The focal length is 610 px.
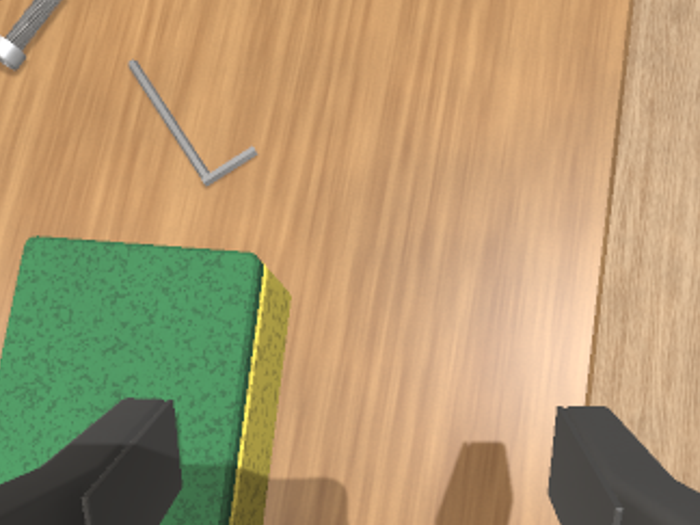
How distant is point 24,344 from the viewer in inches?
5.67

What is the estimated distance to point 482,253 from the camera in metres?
0.176

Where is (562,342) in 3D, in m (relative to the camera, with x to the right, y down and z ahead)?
(0.061, 0.023, 0.166)

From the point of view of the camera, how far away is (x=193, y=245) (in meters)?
0.188

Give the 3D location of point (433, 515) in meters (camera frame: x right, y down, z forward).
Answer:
(0.023, 0.069, 0.157)

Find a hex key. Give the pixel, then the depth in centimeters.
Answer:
[180, 135], 19.6 centimeters

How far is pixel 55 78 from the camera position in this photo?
0.210 m

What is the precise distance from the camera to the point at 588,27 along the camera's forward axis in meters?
0.194

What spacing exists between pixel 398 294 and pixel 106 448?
0.313ft

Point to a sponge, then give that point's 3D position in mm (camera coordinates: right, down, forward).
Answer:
(163,346), at (-42, 20, 140)

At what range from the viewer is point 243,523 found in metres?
0.141

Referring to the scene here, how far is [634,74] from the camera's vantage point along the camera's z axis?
36.47 inches

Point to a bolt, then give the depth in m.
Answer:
(27, 27), 0.209 m

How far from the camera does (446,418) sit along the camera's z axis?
0.537 ft
